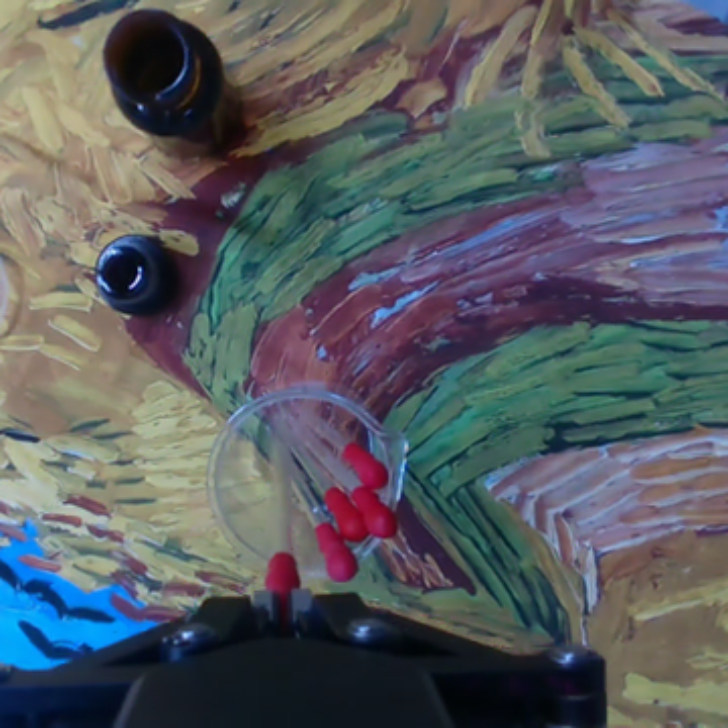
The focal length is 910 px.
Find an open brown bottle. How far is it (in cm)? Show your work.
Location: (162, 73)
Edge pixels: (103, 63), (224, 85)
Size in the image = √((224 - 103)² + (85 - 63)²) = 123 px
Physical size ≈ 5.8 cm
Distance from the camera = focal length · physical size / size in the image = 910 · 5.8 / 123 = 42.9 cm
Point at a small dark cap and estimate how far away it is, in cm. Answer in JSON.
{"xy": [134, 274], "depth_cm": 49.5}
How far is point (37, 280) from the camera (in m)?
0.518
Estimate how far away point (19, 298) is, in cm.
51.9
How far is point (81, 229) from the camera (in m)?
0.515
